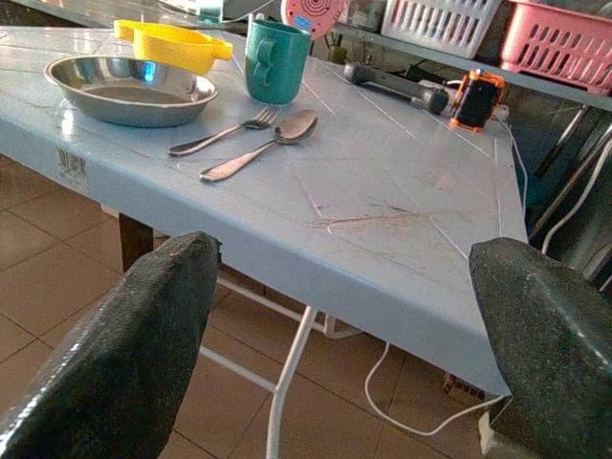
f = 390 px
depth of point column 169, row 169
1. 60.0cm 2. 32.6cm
2
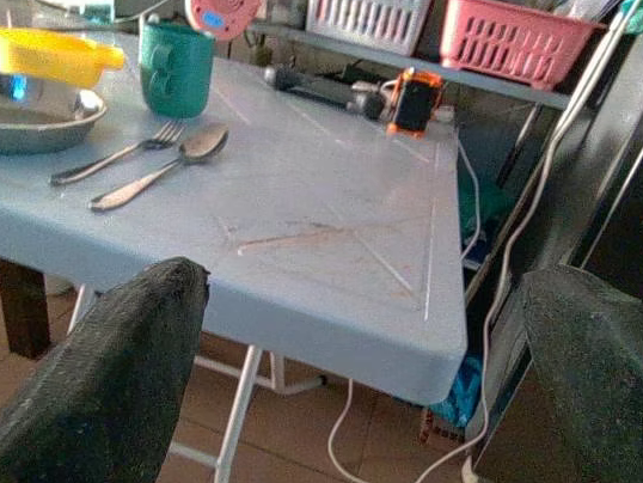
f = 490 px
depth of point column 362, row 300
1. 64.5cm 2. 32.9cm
2
